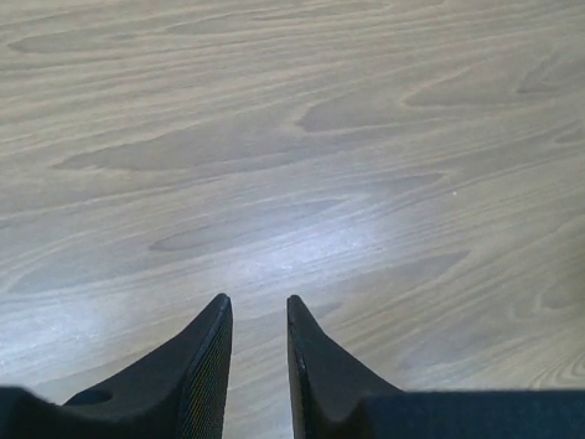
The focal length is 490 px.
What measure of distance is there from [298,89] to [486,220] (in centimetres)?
20.7

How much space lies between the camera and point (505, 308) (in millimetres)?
433

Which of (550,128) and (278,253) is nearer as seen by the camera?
(278,253)

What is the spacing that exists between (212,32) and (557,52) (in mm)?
366

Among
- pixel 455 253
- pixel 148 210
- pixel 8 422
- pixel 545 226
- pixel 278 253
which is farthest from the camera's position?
pixel 545 226

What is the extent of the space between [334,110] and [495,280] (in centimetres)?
20.8

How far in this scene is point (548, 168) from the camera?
19.10 inches

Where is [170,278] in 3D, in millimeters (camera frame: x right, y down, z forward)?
(-88, 43, 346)

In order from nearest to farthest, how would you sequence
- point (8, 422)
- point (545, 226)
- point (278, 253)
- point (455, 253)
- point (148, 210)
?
point (8, 422)
point (148, 210)
point (278, 253)
point (455, 253)
point (545, 226)

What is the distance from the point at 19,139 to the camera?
333mm

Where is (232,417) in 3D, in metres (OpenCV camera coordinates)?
(-0.043, 0.141, 0.338)

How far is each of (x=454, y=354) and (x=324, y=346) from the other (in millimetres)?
344

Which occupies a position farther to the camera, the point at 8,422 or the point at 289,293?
the point at 289,293

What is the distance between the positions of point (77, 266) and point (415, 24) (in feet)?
1.213

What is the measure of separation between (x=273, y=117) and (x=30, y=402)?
37.7 centimetres

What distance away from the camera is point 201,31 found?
396 millimetres

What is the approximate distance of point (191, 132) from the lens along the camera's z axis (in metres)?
0.375

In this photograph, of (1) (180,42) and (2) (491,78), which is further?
(2) (491,78)

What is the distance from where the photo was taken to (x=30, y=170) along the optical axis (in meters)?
0.332

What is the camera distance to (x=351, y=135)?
0.420 m

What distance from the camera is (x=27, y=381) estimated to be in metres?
0.302

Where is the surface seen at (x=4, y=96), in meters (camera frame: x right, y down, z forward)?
(-0.203, -0.087, 0.337)

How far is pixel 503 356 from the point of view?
1.386ft
